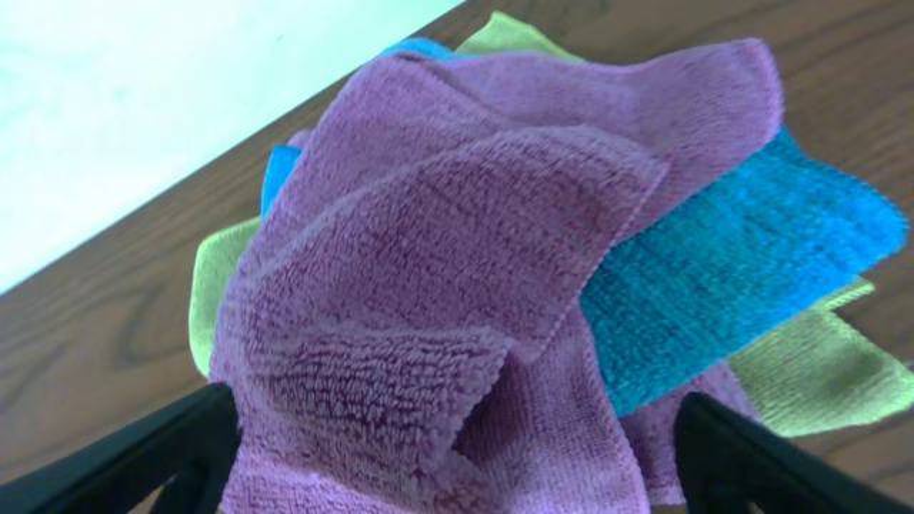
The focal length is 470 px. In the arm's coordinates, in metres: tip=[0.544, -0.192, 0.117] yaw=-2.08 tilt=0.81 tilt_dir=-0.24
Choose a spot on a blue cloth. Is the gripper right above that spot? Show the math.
Blue cloth: at (729, 271)
Going straight down, the gripper lands at: (451, 425)
Error right in the picture ≈ 0.069 m
Error up in the picture ≈ 0.042 m
Picture right, in the arm's axes = (cos(yaw), sin(yaw)) = (cos(-2.08), sin(-2.08)) = (-0.487, -0.873)
Picture up, in the arm's axes = (-sin(yaw), cos(yaw)) = (0.873, -0.487)
Move = error right × picture right + error up × picture up = 0.069 × (-0.487, -0.873) + 0.042 × (0.873, -0.487) = (0.003, -0.081) m
New position = tip + move = (0.544, -0.192) + (0.003, -0.081) = (0.547, -0.273) m
Length of the move = √(0.003² + (-0.081)²) = 0.081 m
Lined up (within 0.02 m)? 0.081 ≥ 0.02, so no
